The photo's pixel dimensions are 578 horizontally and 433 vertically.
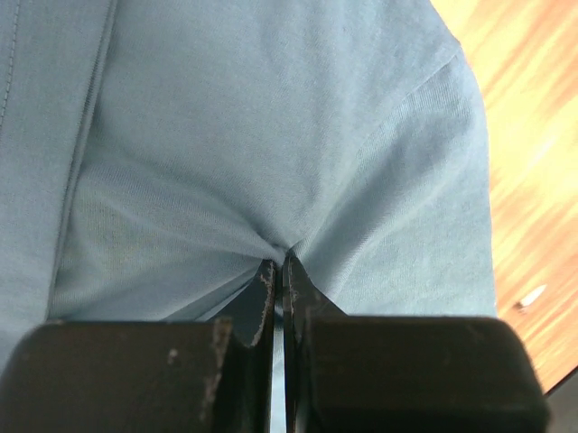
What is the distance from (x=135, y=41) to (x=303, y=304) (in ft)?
0.30

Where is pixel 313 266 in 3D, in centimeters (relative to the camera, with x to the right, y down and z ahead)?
(1.0, 2.0, 15.1)

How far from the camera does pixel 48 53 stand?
0.332ft

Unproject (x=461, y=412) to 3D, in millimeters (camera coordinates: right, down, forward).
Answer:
(14, 16, 29)

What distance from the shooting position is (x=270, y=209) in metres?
0.13

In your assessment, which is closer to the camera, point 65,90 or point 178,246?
point 65,90

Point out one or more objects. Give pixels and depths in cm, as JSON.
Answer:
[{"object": "slate-blue t-shirt", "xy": [271, 135], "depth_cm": 12.4}]

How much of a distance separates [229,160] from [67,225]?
6.1 centimetres

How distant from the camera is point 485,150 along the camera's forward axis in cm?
14.4

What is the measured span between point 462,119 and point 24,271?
17.0cm

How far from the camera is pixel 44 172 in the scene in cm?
11.4

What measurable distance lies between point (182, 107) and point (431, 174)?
0.10 meters

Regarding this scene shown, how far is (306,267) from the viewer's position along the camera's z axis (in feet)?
0.50

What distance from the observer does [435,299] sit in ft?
0.57

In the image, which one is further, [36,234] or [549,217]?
[549,217]

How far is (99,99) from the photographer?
109 millimetres

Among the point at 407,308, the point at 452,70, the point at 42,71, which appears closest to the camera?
the point at 42,71

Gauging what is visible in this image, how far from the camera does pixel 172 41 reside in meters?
0.11
